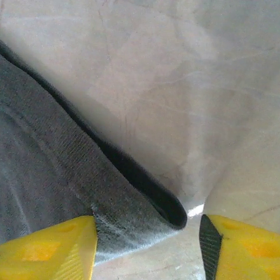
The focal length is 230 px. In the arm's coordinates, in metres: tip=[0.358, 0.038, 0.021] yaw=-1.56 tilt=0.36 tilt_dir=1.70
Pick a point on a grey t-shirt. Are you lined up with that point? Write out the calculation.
Grey t-shirt: at (19, 151)
Spot straight below the gripper: (147, 226)
Gap right in the picture ~ -0.060 m
Gap up in the picture ~ 0.024 m
Picture right, in the arm's axes = (cos(yaw), sin(yaw)) = (cos(-1.56), sin(-1.56)) = (0.011, -1.000)
Picture up, in the arm's axes = (-sin(yaw), cos(yaw)) = (1.000, 0.011)
Move = gap right * picture right + gap up * picture up = -0.060 * (0.011, -1.000) + 0.024 * (1.000, 0.011) = (0.023, 0.060) m
Goal = tip + move = (0.358, 0.038) + (0.023, 0.060) = (0.381, 0.098) m
Distance to move = sqrt(0.023**2 + 0.060**2) = 0.064 m
Lined up (within 0.02 m)? 0.064 >= 0.02, so no
